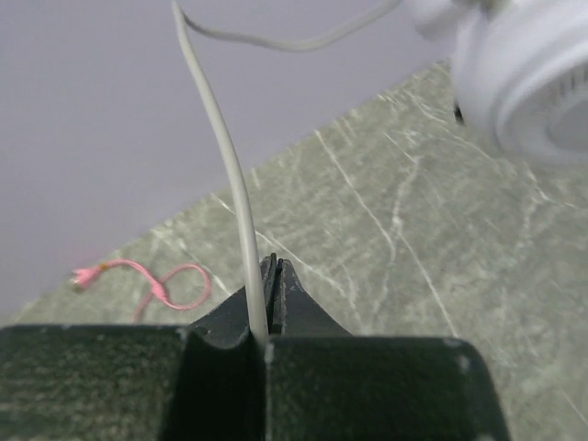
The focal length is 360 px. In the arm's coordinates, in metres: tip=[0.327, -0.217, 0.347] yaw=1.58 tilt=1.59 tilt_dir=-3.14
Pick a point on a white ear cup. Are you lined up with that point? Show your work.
White ear cup: at (519, 66)
Spot straight below the gripper: (344, 429)
Error right in the image ≈ 0.087 m
Error up in the image ≈ 0.022 m
Image right, in the arm's axes = (cos(yaw), sin(yaw)) = (cos(1.58), sin(1.58)) = (-0.009, 1.000)
Image up, in the arm's axes = (-sin(yaw), cos(yaw)) = (-1.000, -0.009)
Move = error right × image right + error up × image up = 0.087 × (-0.009, 1.000) + 0.022 × (-1.000, -0.009) = (-0.023, 0.087) m
Goal = tip + move = (0.327, -0.217) + (-0.023, 0.087) = (0.304, -0.130) m
Distance to move = √((-0.023)² + 0.087²) = 0.090 m
Lined up (within 0.02 m)? 0.090 ≥ 0.02, so no
